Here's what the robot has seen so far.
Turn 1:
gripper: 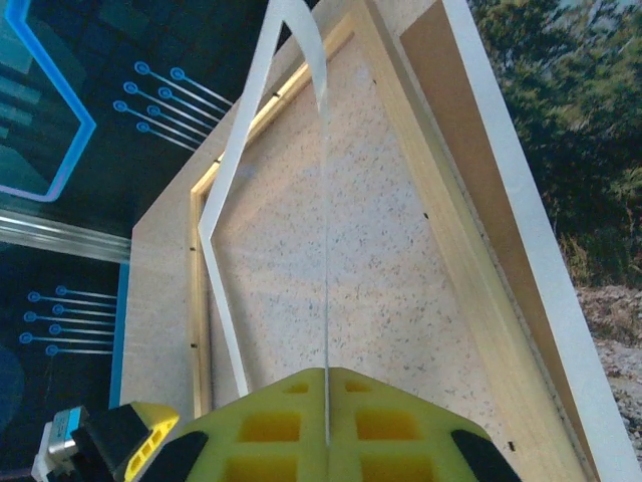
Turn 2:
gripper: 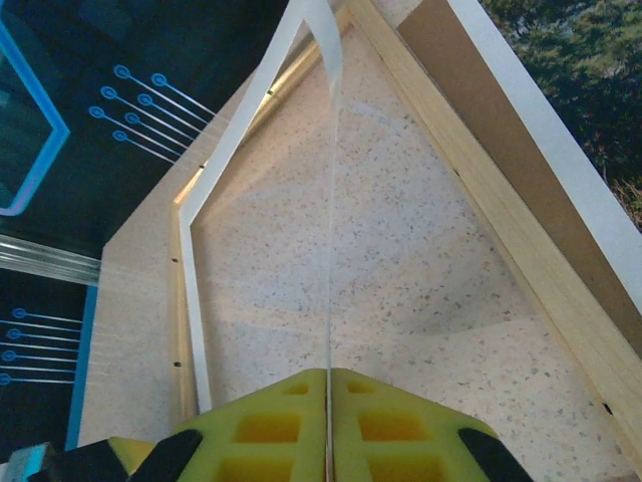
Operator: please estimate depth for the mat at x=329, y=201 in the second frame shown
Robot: 33.2 centimetres
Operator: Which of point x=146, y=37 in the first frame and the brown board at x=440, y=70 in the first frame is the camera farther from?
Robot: Point x=146, y=37 in the first frame
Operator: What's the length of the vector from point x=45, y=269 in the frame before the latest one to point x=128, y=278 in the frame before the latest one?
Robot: 14.0 centimetres
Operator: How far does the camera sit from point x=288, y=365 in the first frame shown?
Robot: 35.1 centimetres
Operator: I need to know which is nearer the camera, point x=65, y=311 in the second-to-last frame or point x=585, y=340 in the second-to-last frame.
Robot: Point x=585, y=340 in the second-to-last frame
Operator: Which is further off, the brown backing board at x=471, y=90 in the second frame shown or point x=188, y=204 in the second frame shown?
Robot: Point x=188, y=204 in the second frame shown
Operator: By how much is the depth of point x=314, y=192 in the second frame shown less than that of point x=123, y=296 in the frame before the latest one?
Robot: 40.8 centimetres
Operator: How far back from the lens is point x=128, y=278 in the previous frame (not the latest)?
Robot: 77.2 centimetres
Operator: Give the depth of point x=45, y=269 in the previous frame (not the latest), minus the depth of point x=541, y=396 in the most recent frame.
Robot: 52.5 centimetres
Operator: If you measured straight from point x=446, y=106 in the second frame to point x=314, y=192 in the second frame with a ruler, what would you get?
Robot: 14.0 centimetres
